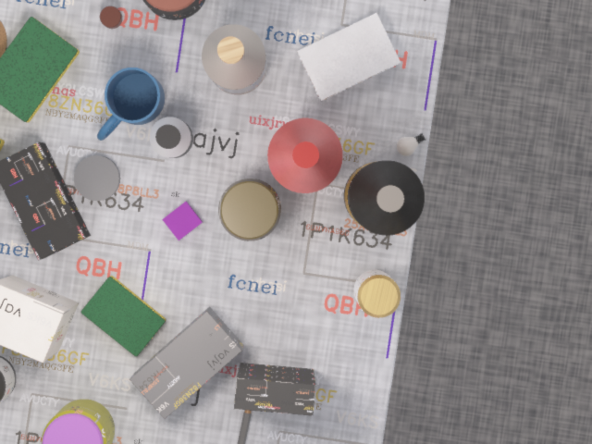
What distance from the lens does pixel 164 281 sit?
8.050 feet

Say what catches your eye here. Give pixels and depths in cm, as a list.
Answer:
- bottle [384, 197]: 214.1 cm

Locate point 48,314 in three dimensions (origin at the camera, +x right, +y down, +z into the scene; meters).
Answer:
(-0.298, 0.111, 2.290)

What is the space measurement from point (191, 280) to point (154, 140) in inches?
8.32

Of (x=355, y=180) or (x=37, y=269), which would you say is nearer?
(x=355, y=180)

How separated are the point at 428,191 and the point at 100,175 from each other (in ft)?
3.14

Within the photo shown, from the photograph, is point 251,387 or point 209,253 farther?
point 209,253

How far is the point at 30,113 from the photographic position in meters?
2.42

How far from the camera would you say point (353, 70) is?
95.54 inches

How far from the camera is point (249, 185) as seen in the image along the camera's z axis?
2.34m

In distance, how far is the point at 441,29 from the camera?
2.45m

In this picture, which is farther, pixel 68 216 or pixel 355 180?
pixel 68 216

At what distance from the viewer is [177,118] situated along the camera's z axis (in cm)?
235.6

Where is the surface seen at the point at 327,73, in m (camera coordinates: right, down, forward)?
(0.041, -0.189, 2.427)

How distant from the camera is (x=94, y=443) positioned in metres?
2.32

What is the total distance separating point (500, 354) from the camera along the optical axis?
10.719 ft

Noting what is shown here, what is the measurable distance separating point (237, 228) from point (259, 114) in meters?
0.18

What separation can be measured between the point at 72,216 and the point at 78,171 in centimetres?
7.5
